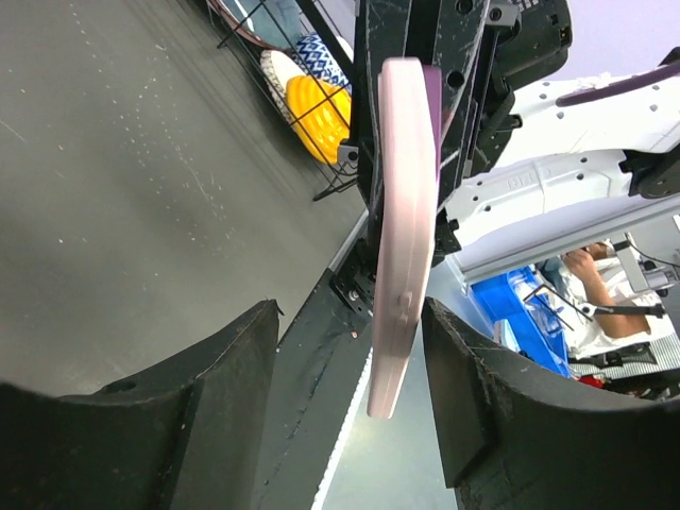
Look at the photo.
Prompt: Pick the farther one: pixel (599, 233) or the case @ (407, 214).
Response: Pixel (599, 233).

Prompt: ok so pixel (304, 294) and pixel (661, 424), which one is further away from the camera in this shot
Response: Pixel (304, 294).

Prompt: Distance from camera: which is greater, pixel (645, 265) or pixel (557, 194)?
Response: Pixel (645, 265).

Prompt: What is the depth value of pixel (301, 77)? Use centimeters.
Response: ~56.2 centimetres.

Prompt: Based on this photo, what's the distance between the case @ (407, 214) and pixel (661, 424)? Use centimeters.
Response: ~7.6 centimetres.

Prompt: distance from pixel (599, 233) to pixel (645, 265)? Use centimeters.
Response: ~24.6 centimetres.

Prompt: How far does pixel (153, 398) lie from the point of view of this shot? Use centimeters.
Response: ~6.2 centimetres.

